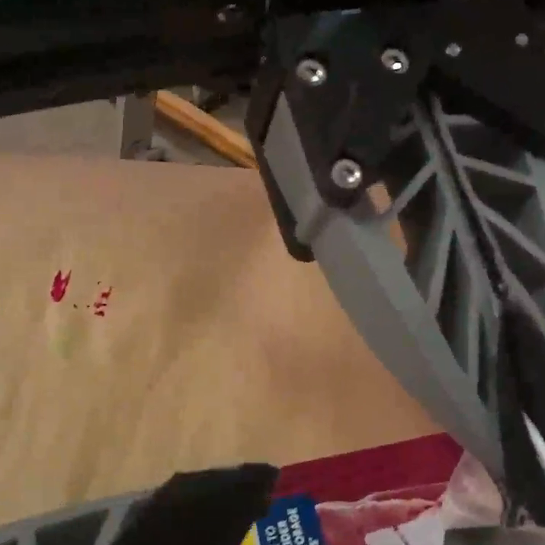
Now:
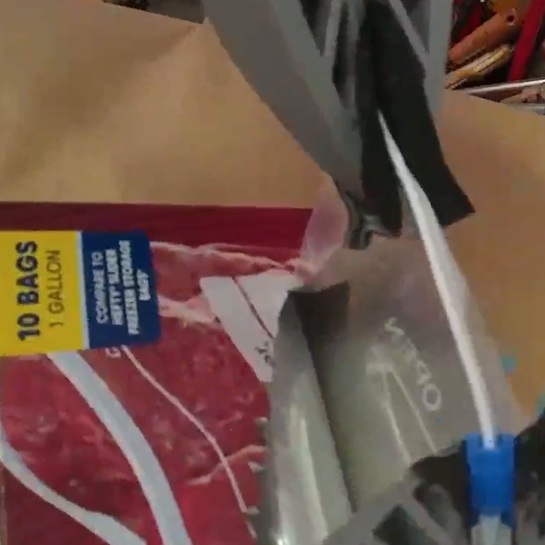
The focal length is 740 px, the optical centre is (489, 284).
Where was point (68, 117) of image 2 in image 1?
[211, 290]
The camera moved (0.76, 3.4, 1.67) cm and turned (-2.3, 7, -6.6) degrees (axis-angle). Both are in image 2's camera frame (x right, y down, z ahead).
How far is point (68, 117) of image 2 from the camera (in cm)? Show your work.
Same point in image 1: (211, 290)
Lens distortion: too large to triangulate
Estimated depth ≈ 23.8 cm
